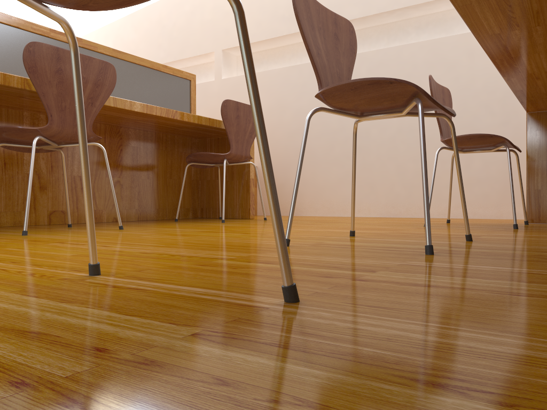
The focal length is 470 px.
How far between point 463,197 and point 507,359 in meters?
1.07

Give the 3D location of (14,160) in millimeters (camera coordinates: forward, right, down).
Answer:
(2271, -1241, -211)

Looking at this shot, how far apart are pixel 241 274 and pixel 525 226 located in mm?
1789

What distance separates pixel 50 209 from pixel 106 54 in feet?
3.19

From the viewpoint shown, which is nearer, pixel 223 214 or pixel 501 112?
pixel 223 214

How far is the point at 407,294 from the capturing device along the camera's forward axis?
22.7 inches

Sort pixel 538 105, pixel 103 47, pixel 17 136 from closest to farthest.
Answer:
1. pixel 17 136
2. pixel 538 105
3. pixel 103 47

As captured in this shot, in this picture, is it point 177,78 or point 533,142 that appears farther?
point 177,78

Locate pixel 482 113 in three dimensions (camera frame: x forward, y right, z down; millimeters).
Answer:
(3026, 1336, -585)

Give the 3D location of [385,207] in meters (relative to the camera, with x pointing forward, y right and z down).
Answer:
(3.39, 0.80, 0.02)

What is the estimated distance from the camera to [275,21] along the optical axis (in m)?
3.89

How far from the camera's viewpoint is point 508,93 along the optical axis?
294 cm

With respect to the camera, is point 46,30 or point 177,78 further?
point 177,78

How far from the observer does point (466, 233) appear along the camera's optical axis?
134 cm

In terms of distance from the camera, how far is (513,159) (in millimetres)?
2932

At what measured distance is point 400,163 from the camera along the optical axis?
3.32 meters

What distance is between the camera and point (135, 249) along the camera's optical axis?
3.77ft

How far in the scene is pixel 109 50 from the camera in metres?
2.77

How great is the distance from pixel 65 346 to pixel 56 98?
161 cm

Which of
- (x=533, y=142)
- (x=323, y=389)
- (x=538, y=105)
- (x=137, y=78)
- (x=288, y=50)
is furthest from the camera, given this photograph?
(x=288, y=50)

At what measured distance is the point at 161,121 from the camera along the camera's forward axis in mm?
2618

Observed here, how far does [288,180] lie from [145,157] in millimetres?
1285

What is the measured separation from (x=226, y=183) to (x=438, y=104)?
2213 mm
